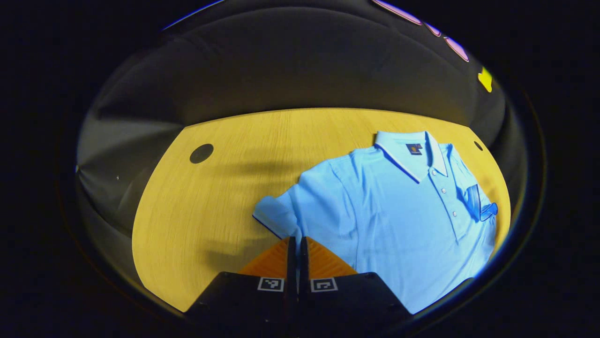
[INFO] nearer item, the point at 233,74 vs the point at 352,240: the point at 352,240
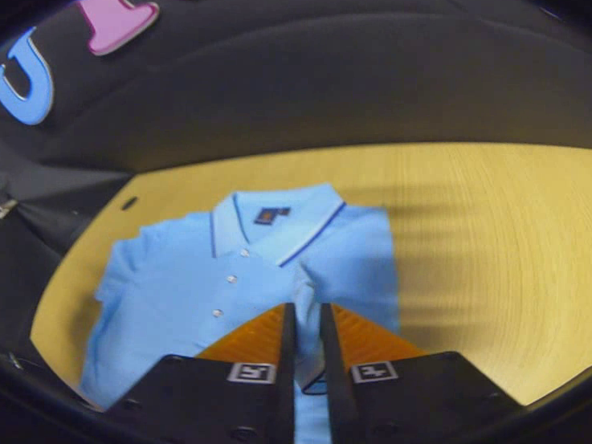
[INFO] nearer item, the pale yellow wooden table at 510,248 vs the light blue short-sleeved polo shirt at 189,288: the pale yellow wooden table
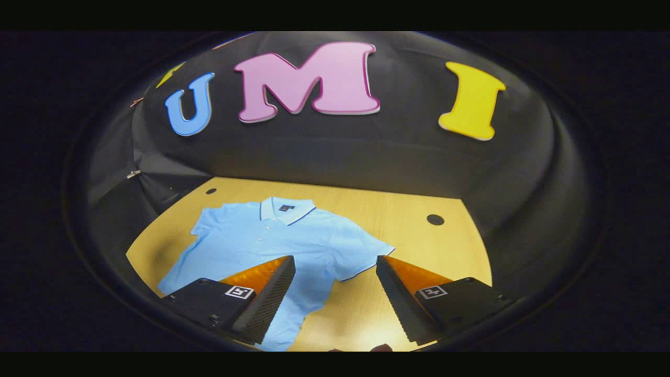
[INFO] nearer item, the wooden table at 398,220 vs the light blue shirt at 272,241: the light blue shirt
